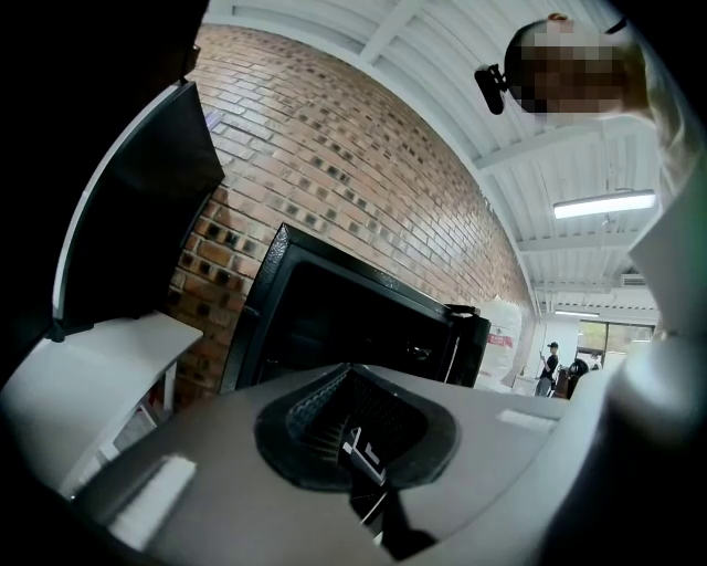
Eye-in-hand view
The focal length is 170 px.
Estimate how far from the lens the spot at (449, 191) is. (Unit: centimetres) Approx. 97.7 cm.
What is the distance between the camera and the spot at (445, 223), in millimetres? Approx. 938 mm.
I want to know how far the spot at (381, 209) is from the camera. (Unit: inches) Approx. 28.0 in.
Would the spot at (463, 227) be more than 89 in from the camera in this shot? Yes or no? No.
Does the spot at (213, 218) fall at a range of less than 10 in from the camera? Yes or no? No.
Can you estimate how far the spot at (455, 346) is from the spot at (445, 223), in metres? Approx. 0.896 m.
